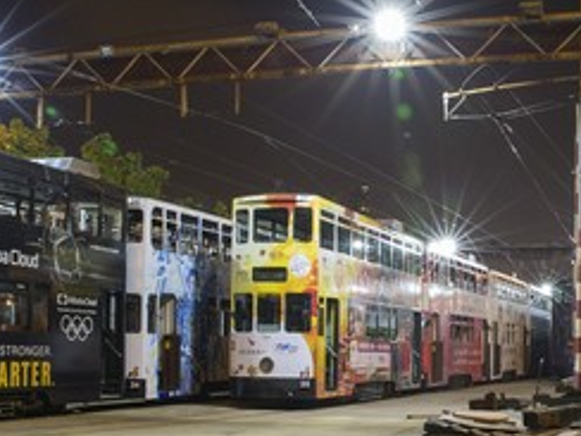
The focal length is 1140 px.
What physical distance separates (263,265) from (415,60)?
22.4ft

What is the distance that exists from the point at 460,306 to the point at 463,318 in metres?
0.47

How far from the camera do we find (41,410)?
74.8 feet

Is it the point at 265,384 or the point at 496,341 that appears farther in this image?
the point at 496,341

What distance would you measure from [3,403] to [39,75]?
22.2ft

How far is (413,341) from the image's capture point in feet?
101

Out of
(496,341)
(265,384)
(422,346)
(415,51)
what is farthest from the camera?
(496,341)

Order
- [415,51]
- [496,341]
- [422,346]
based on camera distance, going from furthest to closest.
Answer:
[496,341] > [422,346] > [415,51]

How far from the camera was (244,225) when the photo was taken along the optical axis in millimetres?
25503

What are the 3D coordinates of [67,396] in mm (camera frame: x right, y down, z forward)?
(-4098, 3326, 21810)

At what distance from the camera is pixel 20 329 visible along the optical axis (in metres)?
20.5

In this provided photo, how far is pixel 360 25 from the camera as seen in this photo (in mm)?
20186

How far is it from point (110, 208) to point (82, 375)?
11.4ft

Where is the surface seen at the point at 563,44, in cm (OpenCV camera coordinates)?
(471, -302, 1930)

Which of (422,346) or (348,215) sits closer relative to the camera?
(348,215)

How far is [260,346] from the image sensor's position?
963 inches

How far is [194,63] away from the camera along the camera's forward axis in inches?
855

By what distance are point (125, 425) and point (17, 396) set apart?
7.72ft

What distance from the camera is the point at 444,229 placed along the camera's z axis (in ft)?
203

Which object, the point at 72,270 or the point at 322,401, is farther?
the point at 322,401

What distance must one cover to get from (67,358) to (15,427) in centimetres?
298

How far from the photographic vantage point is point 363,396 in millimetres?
28606

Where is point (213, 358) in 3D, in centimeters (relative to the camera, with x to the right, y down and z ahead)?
(-180, 332, 2725)
